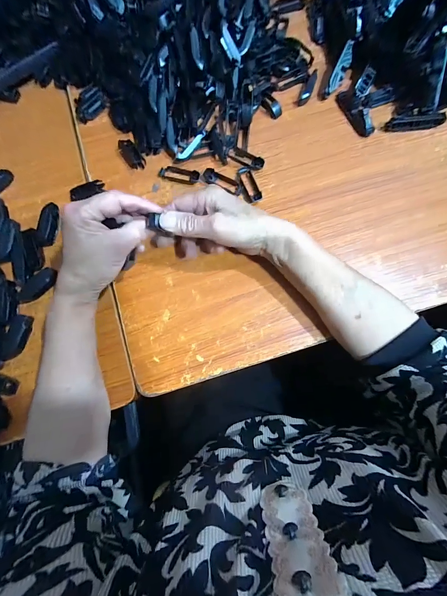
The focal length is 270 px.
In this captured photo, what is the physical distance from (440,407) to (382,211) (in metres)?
0.254

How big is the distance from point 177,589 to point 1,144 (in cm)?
56.6

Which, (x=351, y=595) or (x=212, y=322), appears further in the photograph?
(x=212, y=322)

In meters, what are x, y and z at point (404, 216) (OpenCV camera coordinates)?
(0.242, -0.109, 0.365)

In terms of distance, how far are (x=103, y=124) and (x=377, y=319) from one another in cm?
45.2

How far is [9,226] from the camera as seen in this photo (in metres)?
0.364

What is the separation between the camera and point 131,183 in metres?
0.381

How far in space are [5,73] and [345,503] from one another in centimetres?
67.2

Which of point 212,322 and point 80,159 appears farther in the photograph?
point 80,159

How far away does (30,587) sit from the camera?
0.186 meters

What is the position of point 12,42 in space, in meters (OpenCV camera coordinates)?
(-0.305, -0.369, 0.394)

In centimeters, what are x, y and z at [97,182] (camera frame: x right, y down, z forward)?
(-16.9, -15.5, 36.5)

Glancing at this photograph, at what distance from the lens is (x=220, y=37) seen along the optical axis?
37.4cm

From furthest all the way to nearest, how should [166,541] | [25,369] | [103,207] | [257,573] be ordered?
[25,369] → [103,207] → [166,541] → [257,573]

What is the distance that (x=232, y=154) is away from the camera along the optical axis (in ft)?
1.257

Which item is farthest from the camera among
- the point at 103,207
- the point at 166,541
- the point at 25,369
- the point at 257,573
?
the point at 25,369

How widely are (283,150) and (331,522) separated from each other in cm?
41.2

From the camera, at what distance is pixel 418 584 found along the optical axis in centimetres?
14.3

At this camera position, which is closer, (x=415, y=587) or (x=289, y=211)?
(x=415, y=587)

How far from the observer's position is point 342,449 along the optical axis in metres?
0.253

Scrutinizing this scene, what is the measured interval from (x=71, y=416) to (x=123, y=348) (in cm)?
8.9

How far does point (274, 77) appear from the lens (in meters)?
0.402

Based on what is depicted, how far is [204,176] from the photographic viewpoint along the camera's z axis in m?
0.373
